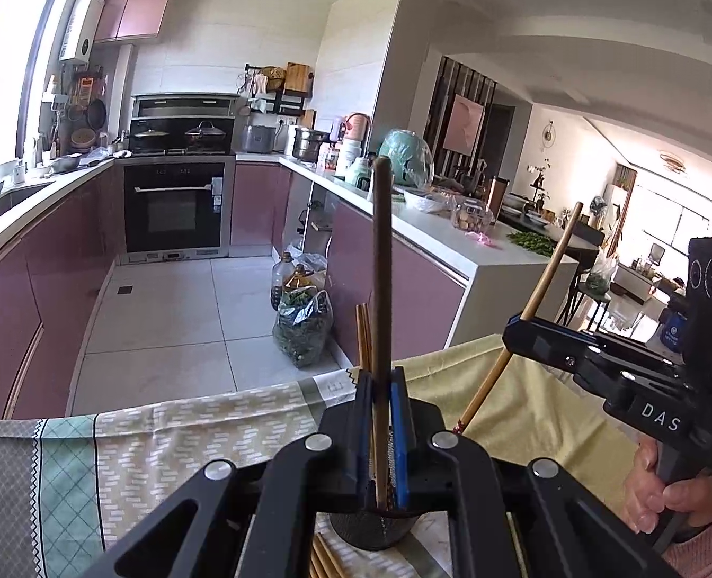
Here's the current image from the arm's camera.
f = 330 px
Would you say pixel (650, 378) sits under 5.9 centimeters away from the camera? No.
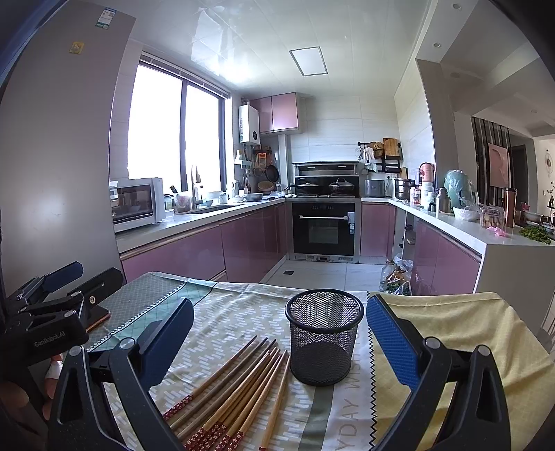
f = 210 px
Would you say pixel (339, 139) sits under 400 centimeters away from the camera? Yes.
